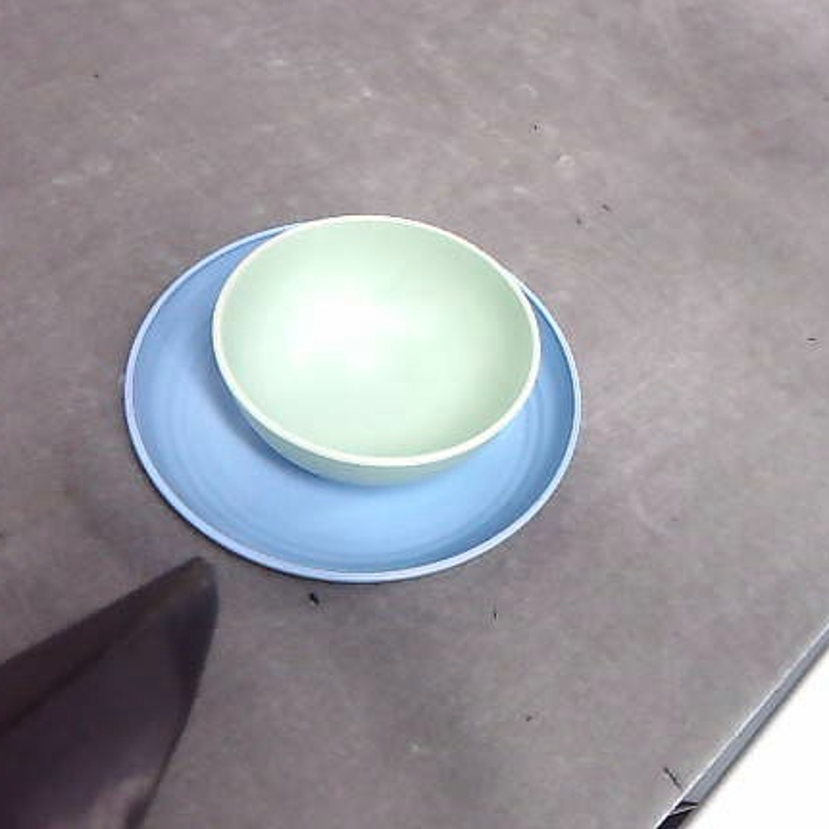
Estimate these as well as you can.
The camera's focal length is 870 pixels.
Tell me which way, left or right, the TCP should go for the bowl seen at 376,347.
Looks like left.
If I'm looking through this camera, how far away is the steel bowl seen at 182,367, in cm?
This photo doesn't show any steel bowl.
Can you see a plate? Yes or no?
yes
